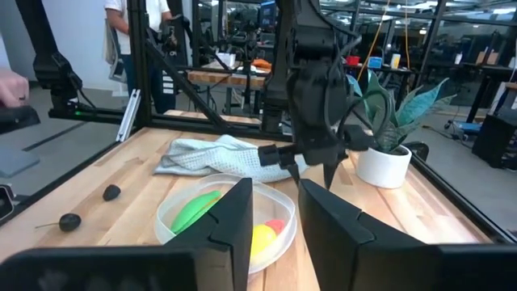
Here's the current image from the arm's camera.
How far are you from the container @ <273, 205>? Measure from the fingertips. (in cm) Approximately 32.4 centimeters
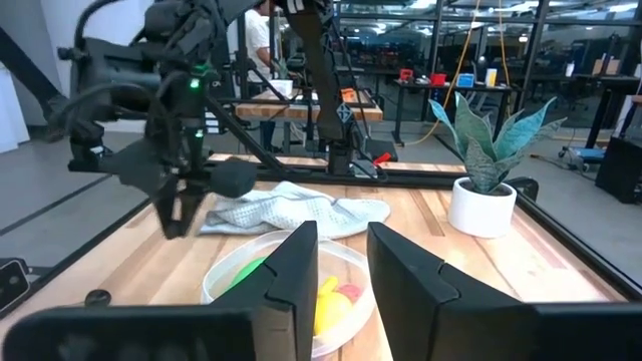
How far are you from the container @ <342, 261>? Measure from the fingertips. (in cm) Approximately 31.6 centimeters
